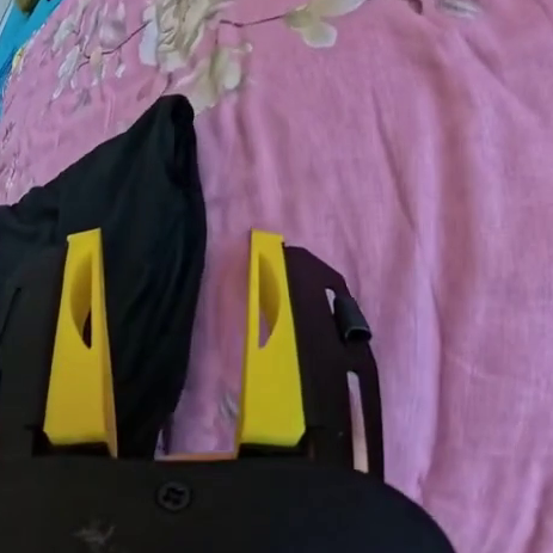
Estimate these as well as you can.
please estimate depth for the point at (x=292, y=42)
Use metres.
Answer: About 0.167 m from the camera.
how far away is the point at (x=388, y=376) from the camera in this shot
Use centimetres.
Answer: Approximately 13.5 cm.
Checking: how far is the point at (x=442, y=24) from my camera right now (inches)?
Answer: About 5.0 in.
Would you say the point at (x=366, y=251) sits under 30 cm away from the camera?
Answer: Yes
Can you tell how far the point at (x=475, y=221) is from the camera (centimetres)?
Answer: It's about 12.1 cm away.
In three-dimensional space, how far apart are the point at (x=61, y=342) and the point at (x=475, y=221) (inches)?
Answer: Estimated: 5.6 in.
